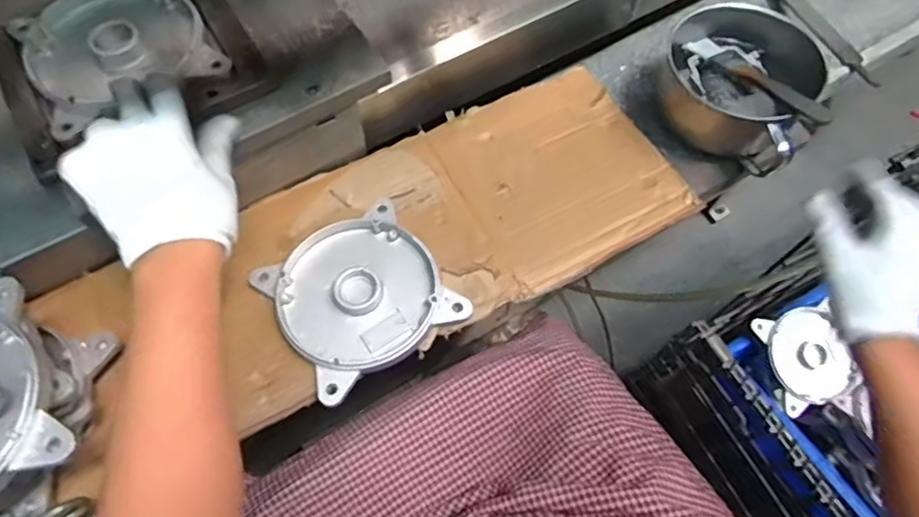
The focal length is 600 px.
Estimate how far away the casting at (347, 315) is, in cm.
53.4
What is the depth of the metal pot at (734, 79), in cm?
61.1
